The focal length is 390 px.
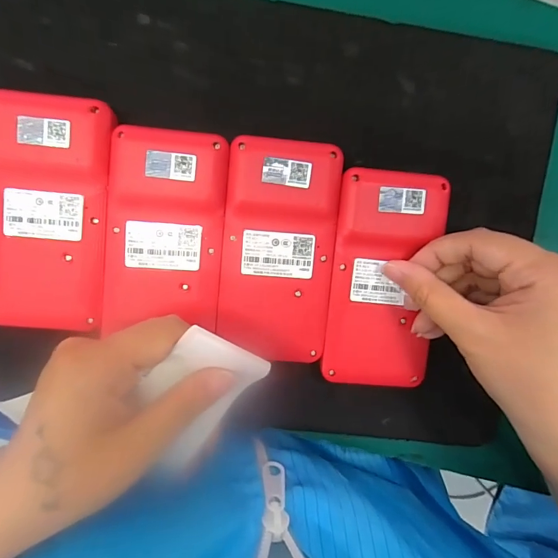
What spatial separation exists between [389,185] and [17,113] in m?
0.192

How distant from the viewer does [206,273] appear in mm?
215

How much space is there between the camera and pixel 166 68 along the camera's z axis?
0.690ft

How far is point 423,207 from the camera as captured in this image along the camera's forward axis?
21.3cm

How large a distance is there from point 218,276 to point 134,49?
13.1 cm

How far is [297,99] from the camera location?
218mm

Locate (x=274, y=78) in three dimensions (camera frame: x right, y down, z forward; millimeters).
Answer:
(-3, -114, 217)

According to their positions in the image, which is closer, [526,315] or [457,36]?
[526,315]

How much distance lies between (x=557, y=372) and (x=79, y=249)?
0.764ft

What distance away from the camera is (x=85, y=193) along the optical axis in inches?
7.94

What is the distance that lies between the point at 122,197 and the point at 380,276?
147 millimetres

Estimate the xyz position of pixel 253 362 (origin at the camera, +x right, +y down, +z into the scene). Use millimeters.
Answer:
(-12, 38, 181)

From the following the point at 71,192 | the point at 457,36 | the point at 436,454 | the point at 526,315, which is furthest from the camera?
the point at 436,454

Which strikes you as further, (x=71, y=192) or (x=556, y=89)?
(x=556, y=89)

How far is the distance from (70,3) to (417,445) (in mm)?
336

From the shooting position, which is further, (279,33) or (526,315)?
(279,33)

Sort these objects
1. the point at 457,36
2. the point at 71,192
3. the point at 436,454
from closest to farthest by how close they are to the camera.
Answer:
the point at 71,192 → the point at 457,36 → the point at 436,454

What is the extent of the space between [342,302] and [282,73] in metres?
0.134

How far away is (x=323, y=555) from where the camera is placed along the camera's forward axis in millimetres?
169

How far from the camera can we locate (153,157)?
19.7 centimetres

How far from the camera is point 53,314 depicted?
0.211m

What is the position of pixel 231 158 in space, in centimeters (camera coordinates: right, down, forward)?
(-2.5, -6.5, 20.7)

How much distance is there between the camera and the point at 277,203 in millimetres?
210
